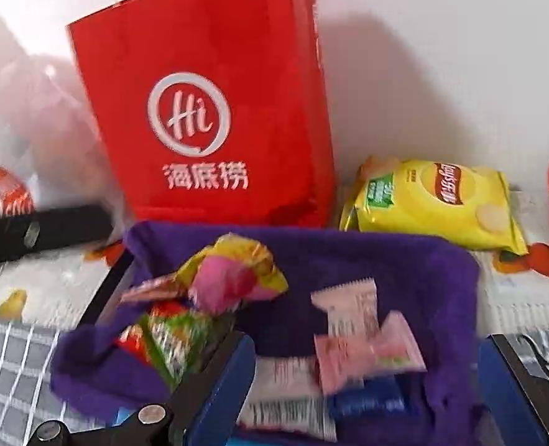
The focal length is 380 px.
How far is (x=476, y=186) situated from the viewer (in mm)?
362

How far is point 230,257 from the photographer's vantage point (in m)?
0.30

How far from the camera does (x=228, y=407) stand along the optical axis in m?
0.09

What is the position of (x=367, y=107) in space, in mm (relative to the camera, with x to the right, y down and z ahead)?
(103, -136, 423)

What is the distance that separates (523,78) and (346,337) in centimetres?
34.9

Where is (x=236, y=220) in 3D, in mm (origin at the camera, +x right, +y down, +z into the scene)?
(-39, -3, 396)

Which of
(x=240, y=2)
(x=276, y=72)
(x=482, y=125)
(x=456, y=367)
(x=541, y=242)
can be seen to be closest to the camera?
(x=456, y=367)

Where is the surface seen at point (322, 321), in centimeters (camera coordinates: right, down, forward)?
(3.9, 8.3, 31.5)

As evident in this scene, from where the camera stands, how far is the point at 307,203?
361 millimetres

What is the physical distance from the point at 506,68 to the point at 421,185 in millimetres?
175

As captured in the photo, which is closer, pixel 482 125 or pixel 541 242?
pixel 541 242

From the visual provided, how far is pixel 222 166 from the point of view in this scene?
1.184 ft

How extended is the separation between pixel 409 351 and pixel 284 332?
0.12 meters

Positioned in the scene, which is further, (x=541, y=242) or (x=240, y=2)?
(x=541, y=242)

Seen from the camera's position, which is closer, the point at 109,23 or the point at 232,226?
the point at 109,23

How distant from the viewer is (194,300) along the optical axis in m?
0.31

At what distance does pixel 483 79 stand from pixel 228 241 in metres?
0.33

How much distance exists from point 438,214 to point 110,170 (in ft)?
1.23

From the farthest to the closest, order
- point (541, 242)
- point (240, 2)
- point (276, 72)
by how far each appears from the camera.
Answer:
point (541, 242), point (276, 72), point (240, 2)

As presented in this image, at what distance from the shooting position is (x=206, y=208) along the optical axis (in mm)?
399

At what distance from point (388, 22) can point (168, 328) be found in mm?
364

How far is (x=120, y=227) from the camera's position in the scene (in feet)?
1.50

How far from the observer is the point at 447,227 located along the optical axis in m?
0.34
